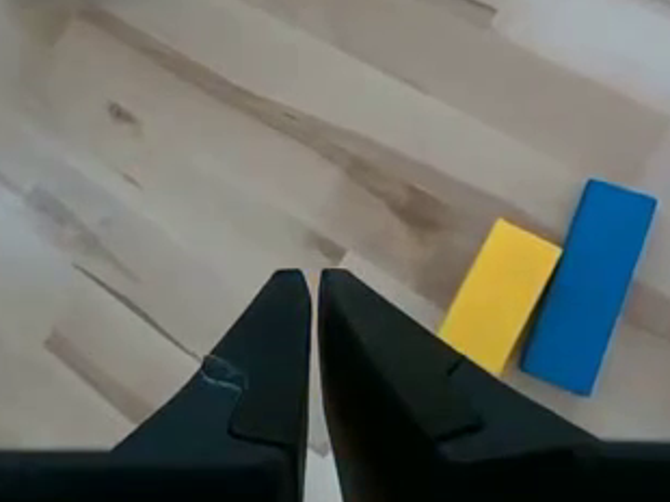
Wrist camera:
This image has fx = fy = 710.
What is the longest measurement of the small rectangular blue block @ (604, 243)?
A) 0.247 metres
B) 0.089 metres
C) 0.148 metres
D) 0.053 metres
B)
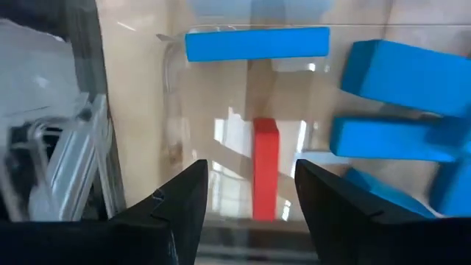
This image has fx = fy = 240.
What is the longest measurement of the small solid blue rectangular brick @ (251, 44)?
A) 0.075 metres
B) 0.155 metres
A)
